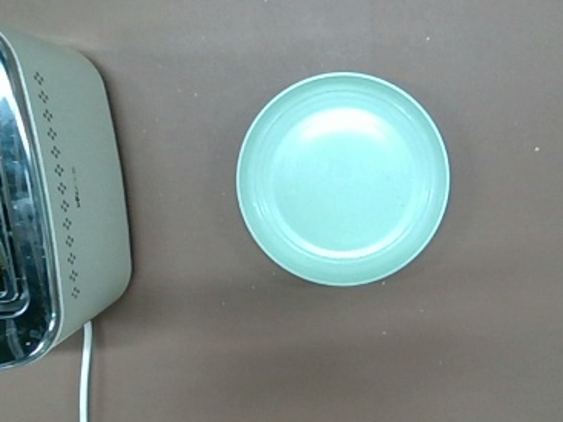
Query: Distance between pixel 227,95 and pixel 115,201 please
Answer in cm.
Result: Around 14.4cm.
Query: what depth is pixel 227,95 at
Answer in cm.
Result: Roughly 57.7cm from the viewpoint.
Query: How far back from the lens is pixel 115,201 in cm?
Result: It's roughly 55.9cm from the lens.
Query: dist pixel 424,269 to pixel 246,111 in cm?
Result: roughly 23.2cm
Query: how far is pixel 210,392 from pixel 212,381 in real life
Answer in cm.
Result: Straight line: 1.2cm.
